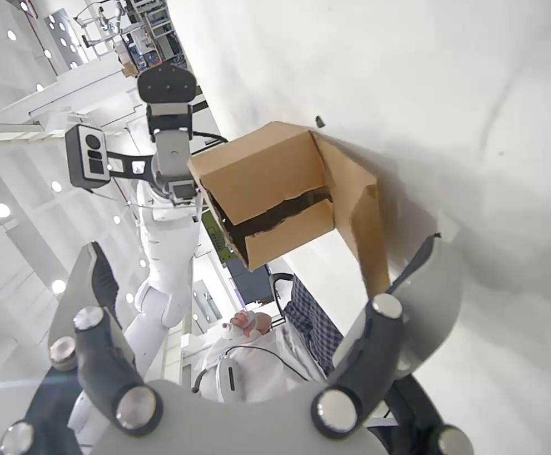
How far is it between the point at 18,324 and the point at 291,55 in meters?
5.057

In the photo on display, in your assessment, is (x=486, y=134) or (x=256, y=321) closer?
(x=486, y=134)

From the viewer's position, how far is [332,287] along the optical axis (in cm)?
32.7

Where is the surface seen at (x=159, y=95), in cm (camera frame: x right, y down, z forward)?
(-11.4, -13.1, 24.5)

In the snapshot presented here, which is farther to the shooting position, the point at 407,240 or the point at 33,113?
the point at 33,113

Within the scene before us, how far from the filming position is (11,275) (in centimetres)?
343.1

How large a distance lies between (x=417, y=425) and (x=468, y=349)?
5.8 centimetres

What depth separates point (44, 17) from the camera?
438.4cm

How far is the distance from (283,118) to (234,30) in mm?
95

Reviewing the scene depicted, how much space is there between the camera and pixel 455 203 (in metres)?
0.091

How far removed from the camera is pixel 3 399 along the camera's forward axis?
9.410ft

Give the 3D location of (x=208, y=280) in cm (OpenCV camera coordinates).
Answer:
(-144.3, 109.5, 553.1)

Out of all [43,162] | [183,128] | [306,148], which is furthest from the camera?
[43,162]

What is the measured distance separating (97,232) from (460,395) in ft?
21.822

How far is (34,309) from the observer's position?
3585mm

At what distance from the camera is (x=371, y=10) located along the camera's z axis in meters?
0.083

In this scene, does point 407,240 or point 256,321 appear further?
point 256,321

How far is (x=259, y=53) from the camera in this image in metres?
0.194

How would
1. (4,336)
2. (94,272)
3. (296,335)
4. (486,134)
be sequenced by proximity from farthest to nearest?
(4,336) → (296,335) → (94,272) → (486,134)

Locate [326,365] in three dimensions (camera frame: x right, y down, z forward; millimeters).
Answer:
(148, 403, 788)

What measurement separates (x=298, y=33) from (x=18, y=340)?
526.2 cm

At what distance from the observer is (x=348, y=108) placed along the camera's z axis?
0.406ft

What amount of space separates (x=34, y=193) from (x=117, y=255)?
2141mm
